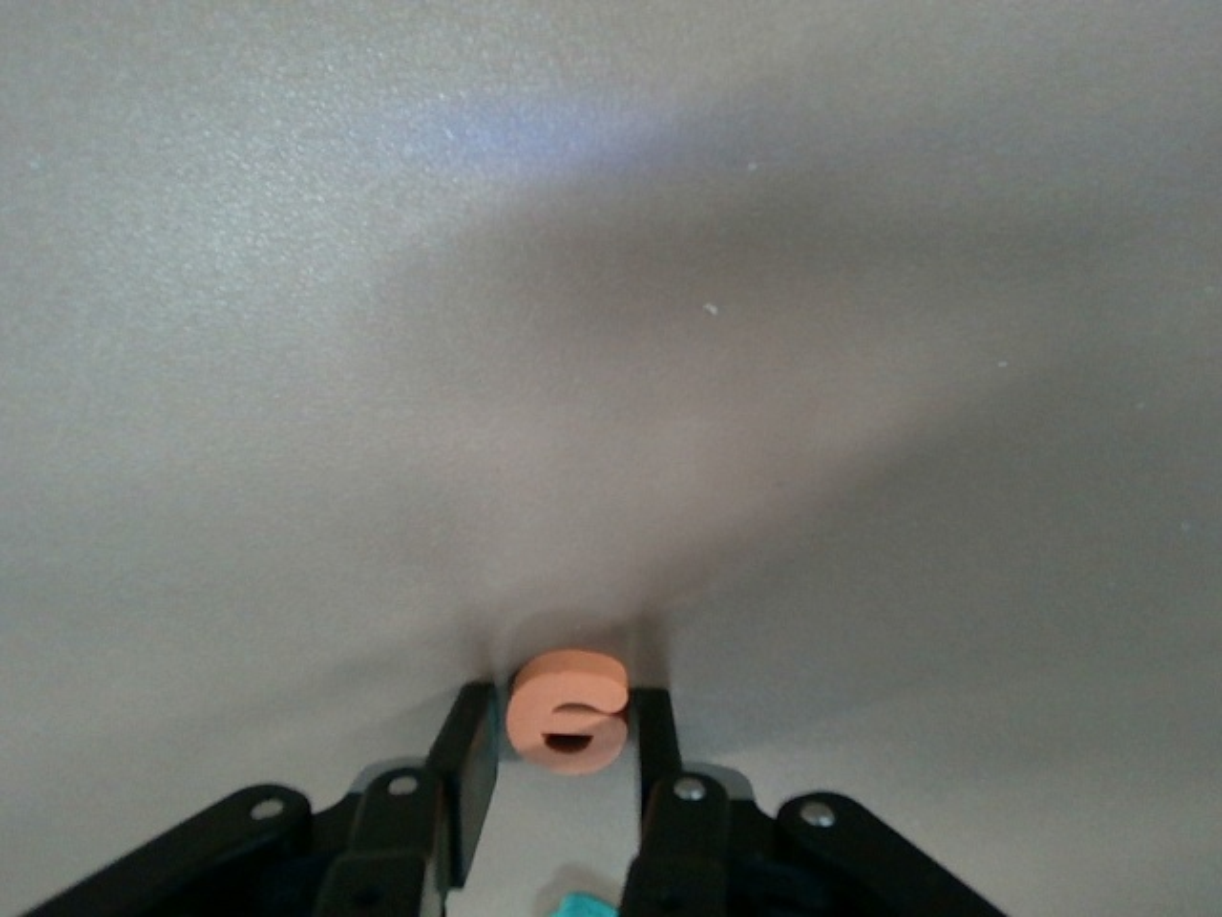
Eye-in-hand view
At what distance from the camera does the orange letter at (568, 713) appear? about 5.8 inches
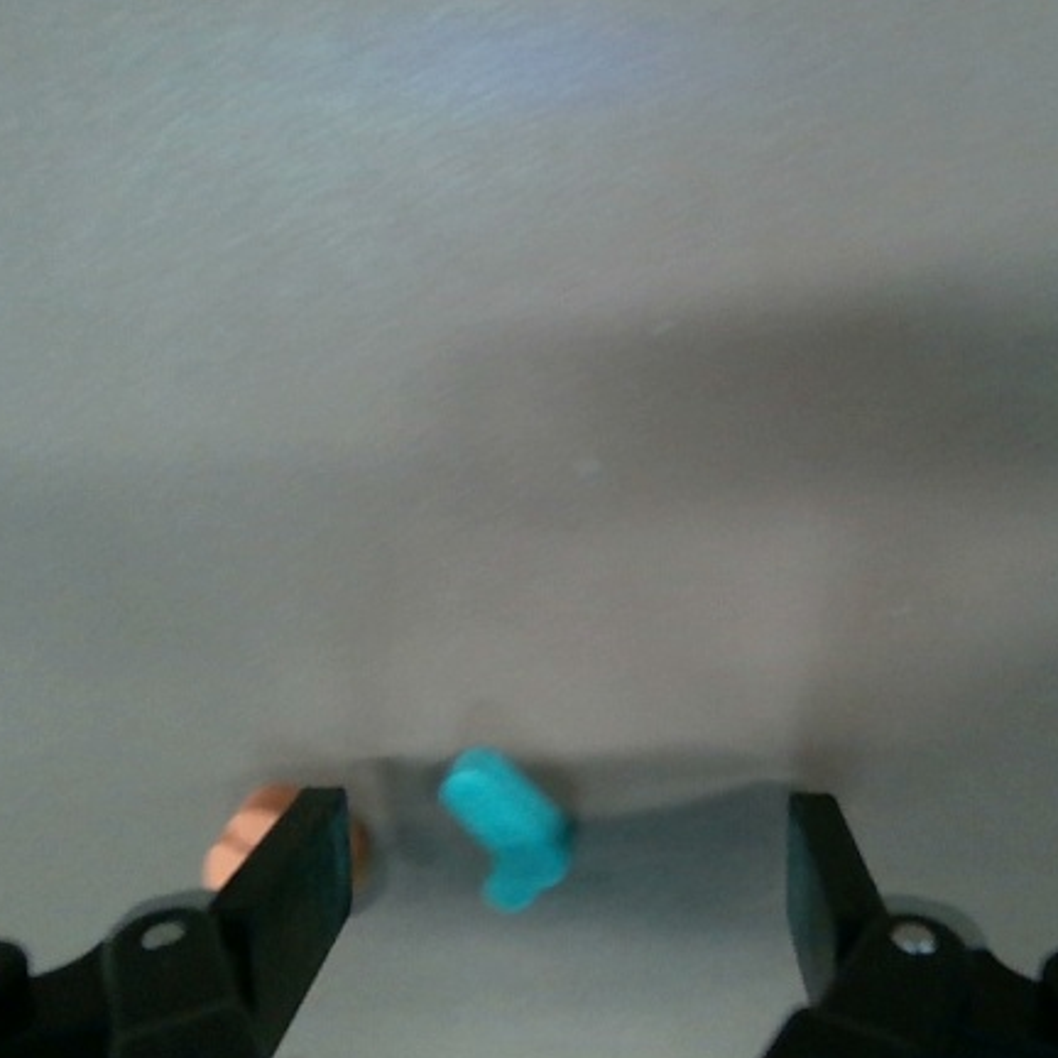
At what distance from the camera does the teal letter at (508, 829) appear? about 6.0 inches
